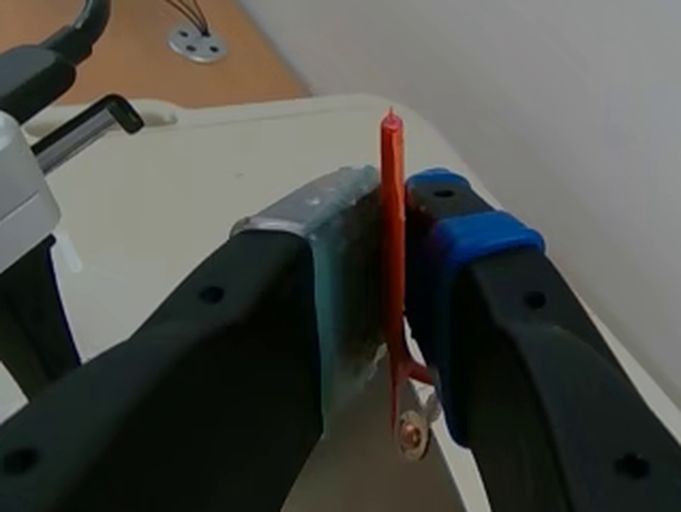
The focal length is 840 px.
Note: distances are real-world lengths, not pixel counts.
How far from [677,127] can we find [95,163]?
45.8cm

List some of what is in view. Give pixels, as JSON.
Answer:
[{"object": "thin orange handle", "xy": [390, 230]}]

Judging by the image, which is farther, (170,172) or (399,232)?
(170,172)

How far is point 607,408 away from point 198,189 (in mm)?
531

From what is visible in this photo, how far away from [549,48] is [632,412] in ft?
2.451

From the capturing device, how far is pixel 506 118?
831mm

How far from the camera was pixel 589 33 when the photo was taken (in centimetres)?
72.5

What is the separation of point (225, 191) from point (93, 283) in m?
0.119

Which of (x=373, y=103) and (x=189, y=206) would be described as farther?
(x=373, y=103)

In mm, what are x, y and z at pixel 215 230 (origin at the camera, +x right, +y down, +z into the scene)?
(-79, -18, 565)

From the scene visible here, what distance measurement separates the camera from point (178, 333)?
0.280 ft

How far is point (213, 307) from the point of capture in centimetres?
9.1

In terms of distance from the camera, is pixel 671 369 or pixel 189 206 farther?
pixel 671 369

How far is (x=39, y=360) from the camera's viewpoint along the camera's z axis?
237 millimetres

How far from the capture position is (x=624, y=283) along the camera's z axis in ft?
2.500

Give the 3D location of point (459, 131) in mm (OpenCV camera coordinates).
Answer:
(128, -133, 887)

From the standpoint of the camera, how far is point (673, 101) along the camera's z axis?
67.5 centimetres

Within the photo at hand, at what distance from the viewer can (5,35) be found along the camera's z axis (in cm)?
97.0
